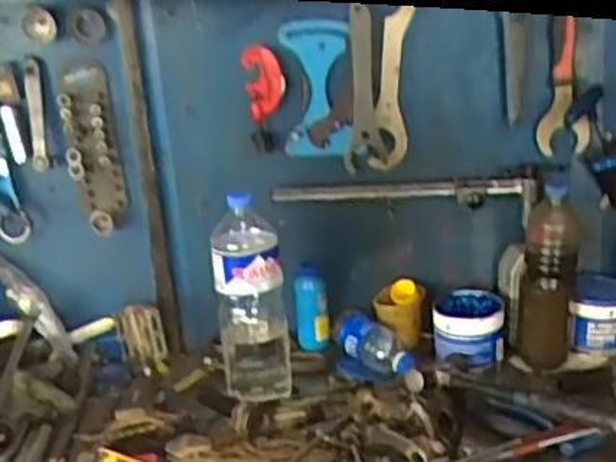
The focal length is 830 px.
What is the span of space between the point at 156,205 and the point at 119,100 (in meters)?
0.165

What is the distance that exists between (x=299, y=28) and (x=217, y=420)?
20.55 inches

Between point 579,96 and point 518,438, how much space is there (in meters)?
0.487

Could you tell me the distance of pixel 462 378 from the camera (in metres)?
1.109

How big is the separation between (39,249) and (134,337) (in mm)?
235

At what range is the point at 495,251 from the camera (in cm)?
124.0

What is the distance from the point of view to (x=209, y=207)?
1276 mm

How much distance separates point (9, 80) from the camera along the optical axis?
1.200 metres

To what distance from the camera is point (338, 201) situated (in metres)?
1.270

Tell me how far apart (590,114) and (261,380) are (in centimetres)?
59.6

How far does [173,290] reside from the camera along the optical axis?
1.317 meters

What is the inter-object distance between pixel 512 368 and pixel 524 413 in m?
0.176

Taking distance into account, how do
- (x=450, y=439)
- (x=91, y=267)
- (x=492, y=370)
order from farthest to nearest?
(x=91, y=267)
(x=492, y=370)
(x=450, y=439)

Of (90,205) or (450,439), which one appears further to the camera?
(90,205)

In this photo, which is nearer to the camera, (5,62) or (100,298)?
(5,62)

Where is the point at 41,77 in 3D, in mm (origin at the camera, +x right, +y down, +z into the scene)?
(-379, -219, 1199)

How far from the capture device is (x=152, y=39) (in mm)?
1158

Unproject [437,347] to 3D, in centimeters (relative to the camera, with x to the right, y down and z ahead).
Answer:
(19.1, 17.1, 121.6)

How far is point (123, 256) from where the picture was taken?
1.287 m

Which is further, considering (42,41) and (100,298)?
(100,298)

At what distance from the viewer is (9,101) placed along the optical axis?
1.202 m

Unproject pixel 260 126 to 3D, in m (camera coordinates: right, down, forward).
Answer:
(-0.069, -0.151, 1.204)

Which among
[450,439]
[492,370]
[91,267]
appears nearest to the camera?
[450,439]
